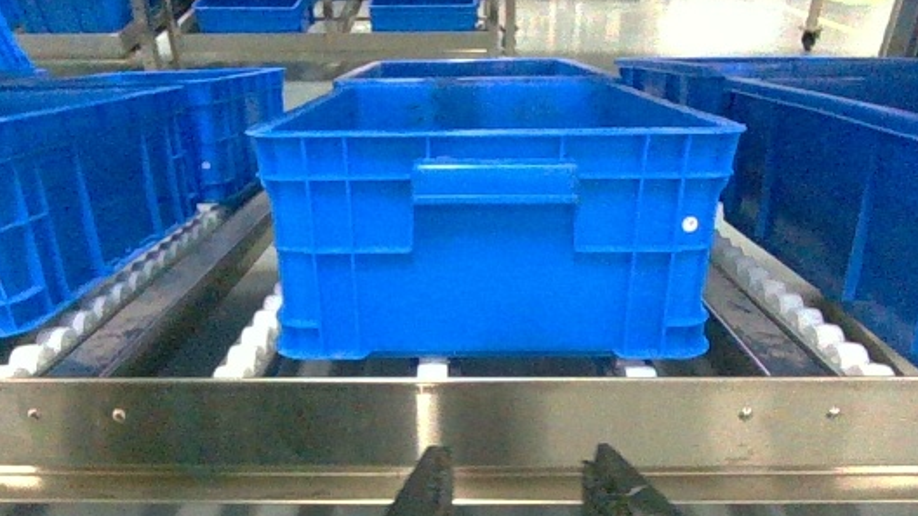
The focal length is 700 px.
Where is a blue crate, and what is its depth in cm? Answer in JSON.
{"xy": [492, 218], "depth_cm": 46.3}
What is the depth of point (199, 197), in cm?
93.2
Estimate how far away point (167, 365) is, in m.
0.565
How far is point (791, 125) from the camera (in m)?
0.690
